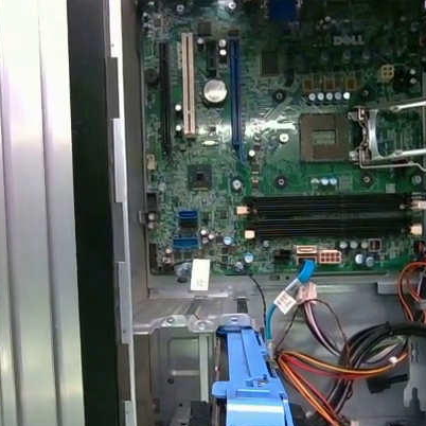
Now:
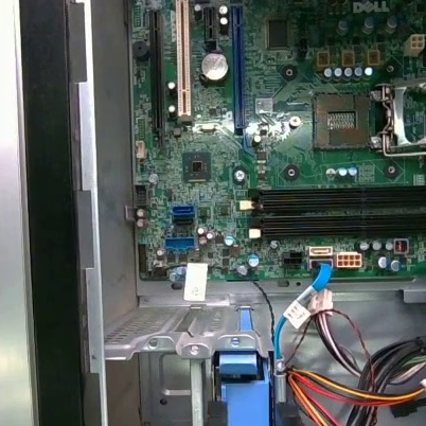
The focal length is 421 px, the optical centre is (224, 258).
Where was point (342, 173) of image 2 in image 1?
[324, 182]
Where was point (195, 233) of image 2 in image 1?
[198, 234]
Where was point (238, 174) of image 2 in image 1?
[236, 183]
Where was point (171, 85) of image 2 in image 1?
[177, 107]
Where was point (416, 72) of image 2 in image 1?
[388, 96]
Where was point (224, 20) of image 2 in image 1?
[223, 51]
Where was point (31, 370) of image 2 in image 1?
[53, 354]
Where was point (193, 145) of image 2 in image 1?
[196, 158]
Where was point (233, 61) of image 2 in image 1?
[231, 87]
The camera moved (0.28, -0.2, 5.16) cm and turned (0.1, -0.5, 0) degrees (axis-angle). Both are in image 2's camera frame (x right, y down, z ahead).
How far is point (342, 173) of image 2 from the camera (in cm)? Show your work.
Same point in image 1: (324, 182)
Lens distortion: small
Without the rotation = (324, 182) rotated by (-0.1, 0.5, 0) degrees = (328, 183)
Disparity in x = 328 − 342 = -14 px
Pixels from centre = 328 − 224 = 104 px
Depth = (focal length × move right − pixels from centre × move ahead) ÷ disparity = (421 × 0.28 − 104 × 5.16) ÷ (-14) = (117.88 − 536.64) ÷ (-14) = -418.76 ÷ (-14) = 29.9 cm
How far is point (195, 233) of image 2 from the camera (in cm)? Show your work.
Same point in image 1: (198, 234)
Lens distortion: small
Without the rotation = (198, 234) rotated by (-0.1, 0.5, 0) degrees = (202, 235)
Disparity in x = 202 − 195 = 7 px, too small to triangulate
Depth ≈ 32.0 cm
